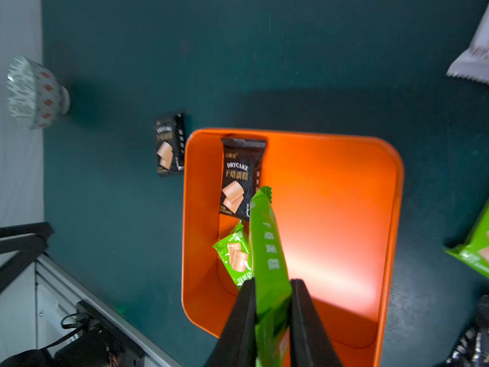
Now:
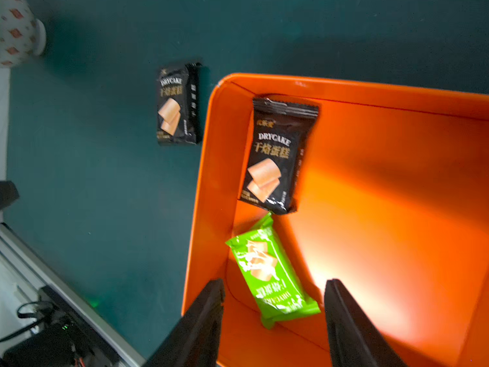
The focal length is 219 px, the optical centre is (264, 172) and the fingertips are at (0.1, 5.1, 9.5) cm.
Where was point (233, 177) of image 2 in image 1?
[214, 197]
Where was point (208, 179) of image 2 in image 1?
[193, 201]
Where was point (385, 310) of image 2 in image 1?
[326, 281]
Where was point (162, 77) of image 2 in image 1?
[157, 126]
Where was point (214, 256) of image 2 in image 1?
[206, 257]
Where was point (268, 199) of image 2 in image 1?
[237, 210]
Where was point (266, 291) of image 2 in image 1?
[243, 280]
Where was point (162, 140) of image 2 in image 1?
[161, 173]
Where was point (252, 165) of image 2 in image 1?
[225, 187]
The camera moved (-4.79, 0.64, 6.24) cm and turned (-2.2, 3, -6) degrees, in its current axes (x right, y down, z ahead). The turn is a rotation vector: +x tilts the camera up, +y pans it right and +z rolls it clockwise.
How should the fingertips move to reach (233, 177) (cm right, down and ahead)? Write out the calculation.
Same point in image 1: (214, 197)
Lens distortion: small
Without the rotation = (214, 197) rotated by (2.2, -3, 6) degrees = (200, 183)
Disparity in x = 200 − 233 = -33 px
Pixels from centre = 200 − 264 = -64 px
Depth = (focal length × move right − pixels from centre × move ahead) / disparity = (219 × (-4.79) − (-64) × 6.24) / (-33) = (-1049.01 − (-399.36)) / (-33) = -649.65 / (-33) = 19.7 cm
Right of the camera = (x − centre x) × depth / focal length = (233 − 264) × 19.7 / 219 = -2.8 cm
Down from the camera = (y − centre y) × depth / focal length = (177 − 172) × 19.7 / 219 = 0.4 cm
From the fingertips = (right, down, depth) − fingertips = (-2.8, 0.4, 19.7) − (0.1, 5.1, 9.5) = (-2.9, -4.7, 10.2) cm
Would the fingertips close on that exact spot? no
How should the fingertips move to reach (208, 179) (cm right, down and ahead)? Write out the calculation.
Same point in image 1: (193, 201)
Lens distortion: small
Without the rotation = (193, 201) rotated by (2.2, -3, 6) degrees = (178, 185)
Disparity in x = 178 − 208 = -30 px
Pixels from centre = 178 − 264 = -86 px
Depth = (focal length × move right − pixels from centre × move ahead) / disparity = (219 × (-4.79) − (-86) × 6.24) / (-30) = (-1049.01 − (-536.64)) / (-30) = -512.37 / (-30) = 17.1 cm
Right of the camera = (x − centre x) × depth / focal length = (208 − 264) × 17.1 / 219 = -4.4 cm
Down from the camera = (y − centre y) × depth / focal length = (179 − 172) × 17.1 / 219 = 0.5 cm
From the fingertips = (right, down, depth) − fingertips = (-4.4, 0.5, 17.1) − (0.1, 5.1, 9.5) = (-4.5, -4.6, 7.6) cm
Would the fingertips close on that exact spot? no
